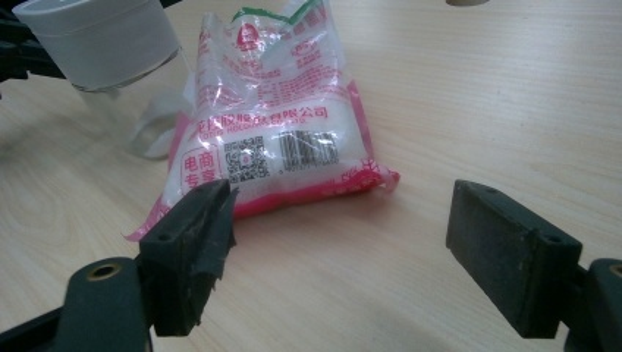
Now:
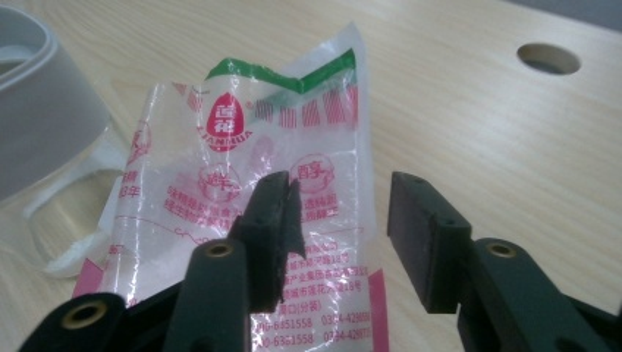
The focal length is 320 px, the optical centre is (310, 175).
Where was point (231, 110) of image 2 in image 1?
[250, 31]
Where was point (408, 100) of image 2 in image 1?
[370, 39]
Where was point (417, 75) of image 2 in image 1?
[374, 27]
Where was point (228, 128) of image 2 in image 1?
[250, 39]
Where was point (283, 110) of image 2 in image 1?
[282, 33]
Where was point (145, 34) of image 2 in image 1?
hidden
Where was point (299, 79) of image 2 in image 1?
[289, 18]
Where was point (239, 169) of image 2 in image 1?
[261, 59]
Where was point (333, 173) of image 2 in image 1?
[316, 43]
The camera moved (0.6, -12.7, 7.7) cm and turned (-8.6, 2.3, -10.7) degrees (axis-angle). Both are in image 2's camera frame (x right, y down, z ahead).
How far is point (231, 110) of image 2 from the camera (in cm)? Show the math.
Match in image 1: (250, 31)
Lens distortion: small
Without the rotation = (250, 31) rotated by (8.6, -2.3, 10.7) degrees = (266, -44)
Shift in y = -44 − 110 = -154 px
Pixels from centre = -44 − 175 = -219 px
Depth = (focal length × move down − pixels from centre × move ahead) / shift = (320 × (-12.7) − (-219) × 7.7) / (-154) = (-4064 − (-1686.3)) / (-154) = -2377.7 / (-154) = 15.4 cm
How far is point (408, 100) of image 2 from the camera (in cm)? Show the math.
Match in image 1: (370, 39)
Lens distortion: small
Without the rotation = (370, 39) rotated by (8.6, -2.3, 10.7) degrees = (391, -6)
Shift in y = -6 − 100 = -106 px
Pixels from centre = -6 − 175 = -181 px
Depth = (focal length × move down − pixels from centre × move ahead) / shift = (320 × (-12.7) − (-181) × 7.7) / (-106) = (-4064 − (-1393.7)) / (-106) = -2670.3 / (-106) = 25.2 cm
